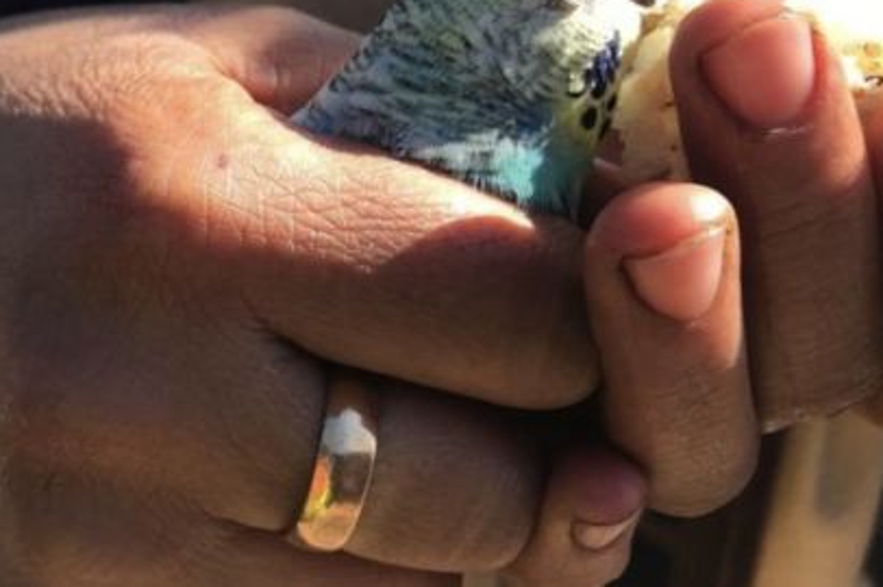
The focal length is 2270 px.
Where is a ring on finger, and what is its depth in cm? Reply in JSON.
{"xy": [340, 466], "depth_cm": 25.1}
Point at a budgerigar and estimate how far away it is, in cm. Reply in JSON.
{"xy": [503, 53], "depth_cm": 26.1}
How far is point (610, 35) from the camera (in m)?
0.265
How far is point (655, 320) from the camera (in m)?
0.247
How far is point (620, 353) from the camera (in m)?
0.252
